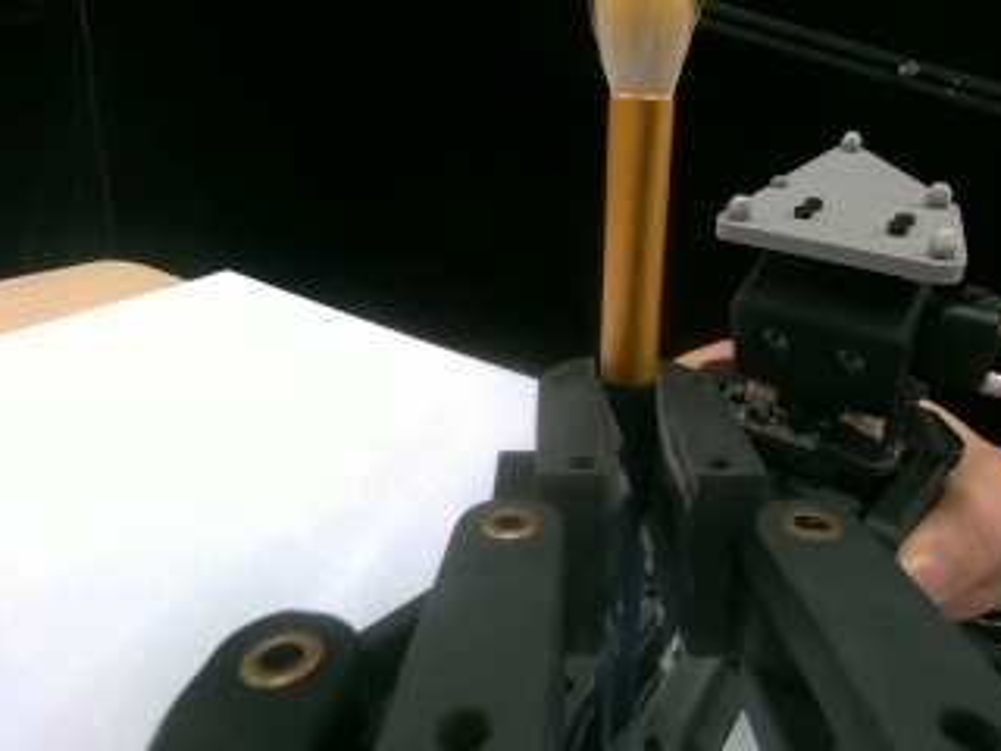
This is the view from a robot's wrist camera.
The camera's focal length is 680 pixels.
Along whichever side is longest, how long is the gold ferrule, in cm? Round it.

4

Distance of the gold ferrule from the lens, in cm? Round it.

9

